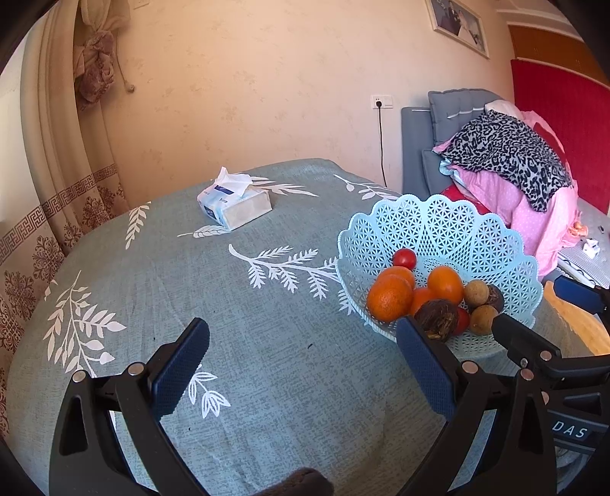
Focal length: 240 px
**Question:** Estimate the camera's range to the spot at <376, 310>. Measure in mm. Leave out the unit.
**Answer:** 171

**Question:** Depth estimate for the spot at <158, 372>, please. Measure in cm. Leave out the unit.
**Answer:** 6.2

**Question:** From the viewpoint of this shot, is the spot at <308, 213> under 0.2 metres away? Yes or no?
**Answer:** no

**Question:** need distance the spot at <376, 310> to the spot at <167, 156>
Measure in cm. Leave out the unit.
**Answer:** 115.3

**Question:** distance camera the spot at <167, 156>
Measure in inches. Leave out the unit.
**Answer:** 36.6

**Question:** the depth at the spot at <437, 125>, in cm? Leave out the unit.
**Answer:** 118.8

